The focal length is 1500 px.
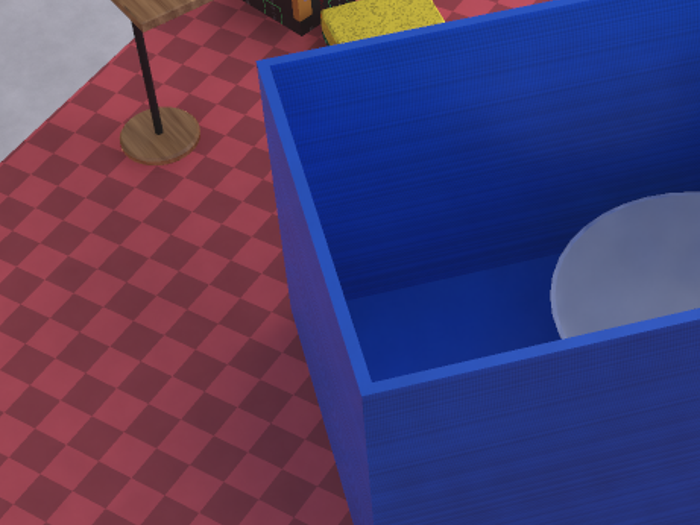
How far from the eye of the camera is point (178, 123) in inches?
46.36

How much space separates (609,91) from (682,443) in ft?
0.85

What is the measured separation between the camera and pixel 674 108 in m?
0.99

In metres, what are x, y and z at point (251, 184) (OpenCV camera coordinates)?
(-0.074, -0.059, 1.137)

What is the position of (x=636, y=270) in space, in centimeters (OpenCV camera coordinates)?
(19.4, 0.6, 101.7)

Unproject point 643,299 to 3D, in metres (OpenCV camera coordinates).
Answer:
(0.198, 0.025, 1.016)

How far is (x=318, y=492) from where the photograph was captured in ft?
3.09

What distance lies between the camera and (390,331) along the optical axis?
1.02 m

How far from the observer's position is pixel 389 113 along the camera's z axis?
3.062 feet

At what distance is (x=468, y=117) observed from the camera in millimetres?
952

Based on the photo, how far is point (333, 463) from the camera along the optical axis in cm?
95.6

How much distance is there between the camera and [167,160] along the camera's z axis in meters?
1.15

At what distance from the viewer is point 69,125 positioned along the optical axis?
3.927 feet
